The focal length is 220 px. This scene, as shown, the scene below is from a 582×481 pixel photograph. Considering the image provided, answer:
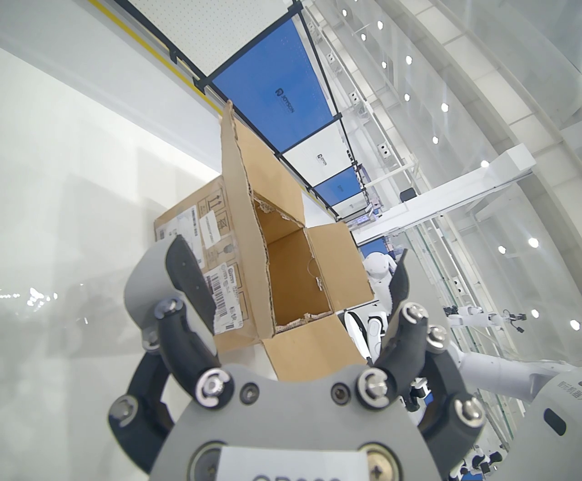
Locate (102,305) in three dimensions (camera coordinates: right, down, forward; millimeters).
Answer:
(-238, 79, 252)

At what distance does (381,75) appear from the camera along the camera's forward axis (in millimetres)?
5643

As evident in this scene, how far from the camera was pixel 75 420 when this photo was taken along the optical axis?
0.616 feet

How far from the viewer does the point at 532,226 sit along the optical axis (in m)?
4.091

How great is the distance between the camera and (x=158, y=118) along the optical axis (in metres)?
1.389

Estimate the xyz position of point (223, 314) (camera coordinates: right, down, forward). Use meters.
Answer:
(-0.087, 0.088, 0.255)

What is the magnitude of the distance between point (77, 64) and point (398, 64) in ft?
21.402

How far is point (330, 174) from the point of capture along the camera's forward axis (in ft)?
13.556

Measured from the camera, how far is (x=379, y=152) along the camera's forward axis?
5.636m

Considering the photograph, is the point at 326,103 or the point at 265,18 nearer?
the point at 265,18

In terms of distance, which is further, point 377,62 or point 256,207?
point 377,62

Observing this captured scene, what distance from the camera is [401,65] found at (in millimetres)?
5144

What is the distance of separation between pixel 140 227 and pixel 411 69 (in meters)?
6.982

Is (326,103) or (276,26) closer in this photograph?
(276,26)

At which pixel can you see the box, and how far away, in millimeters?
[292, 273], 573 millimeters

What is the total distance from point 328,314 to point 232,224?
317 mm

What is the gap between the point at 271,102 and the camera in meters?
2.482

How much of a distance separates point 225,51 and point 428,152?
5511 millimetres
